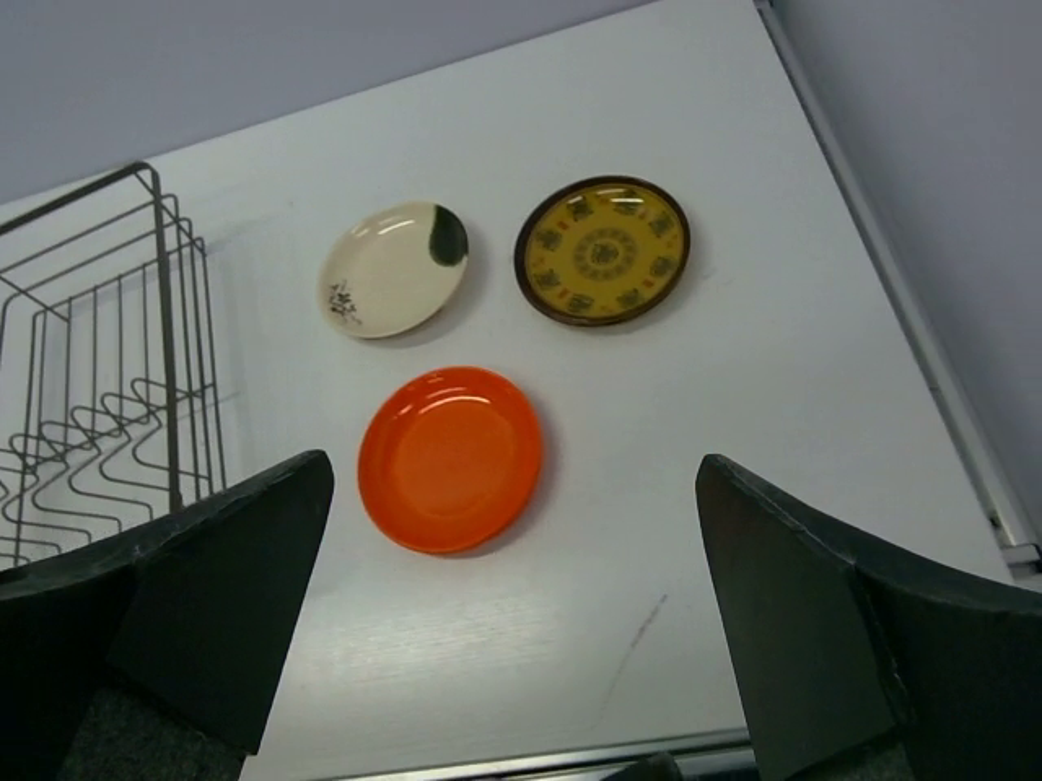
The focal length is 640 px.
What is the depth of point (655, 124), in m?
0.611
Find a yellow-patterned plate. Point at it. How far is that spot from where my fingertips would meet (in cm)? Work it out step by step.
Where the fingertips would meet: at (502, 477), depth ≈ 14.9 cm
Yellow-patterned plate: at (603, 251), depth ≈ 55.6 cm
Ahead = object depth - fingertip depth = 55.6 - 14.9 = 40.7 cm
Right of the fingertips ≈ 7.3 cm
Down from the fingertips ≈ -14.7 cm
Distance = sqrt(ahead^2 + right^2 + down^2) = sqrt(40.7^2 + 7.3^2 + (-14.7)^2) = 43.9 cm
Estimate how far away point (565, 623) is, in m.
0.447
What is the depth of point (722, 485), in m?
0.127
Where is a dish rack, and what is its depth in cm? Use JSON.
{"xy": [109, 410], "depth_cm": 62.0}
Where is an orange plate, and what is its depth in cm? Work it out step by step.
Pixel: (450, 456)
Opposite edges: (450, 368), (450, 552)
Span in the image = 552 - 368 = 184 px
Actual span ≈ 15.1 cm
Distance = focal length * actual span / span in the image = 640 * 15.1 / 184 = 52.5 cm
